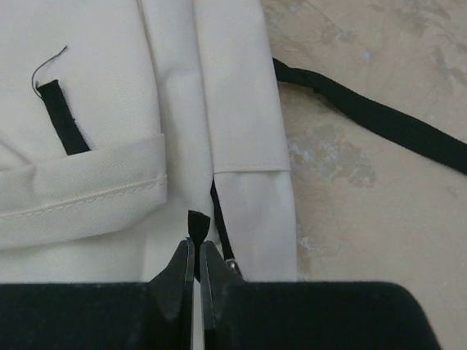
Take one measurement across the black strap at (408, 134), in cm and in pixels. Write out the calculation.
Physical span: about 2.5 cm
Edge pixels: (403, 146), (417, 118)
Span in pixels = sqrt((417 - 403)^2 + (146 - 118)^2) = 31 px
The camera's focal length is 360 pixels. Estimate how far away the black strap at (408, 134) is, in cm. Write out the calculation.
Distance from the camera = focal length * physical span / span in pixels = 360 * 2.5 / 31 = 29.0 cm
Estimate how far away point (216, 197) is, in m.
0.189
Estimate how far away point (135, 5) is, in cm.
21.5
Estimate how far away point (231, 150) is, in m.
0.197
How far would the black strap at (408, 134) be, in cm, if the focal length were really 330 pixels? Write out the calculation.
Distance from the camera = focal length * physical span / span in pixels = 330 * 2.5 / 31 = 26.6 cm
